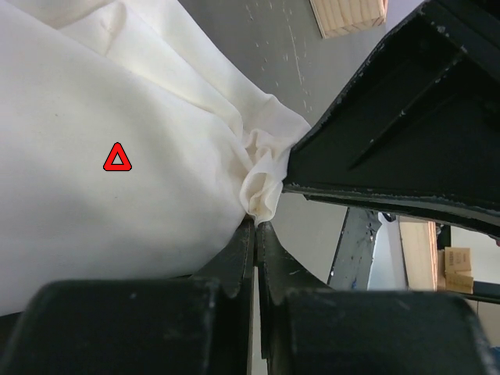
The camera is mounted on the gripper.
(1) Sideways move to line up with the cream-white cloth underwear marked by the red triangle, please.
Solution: 0.042 meters to the left.
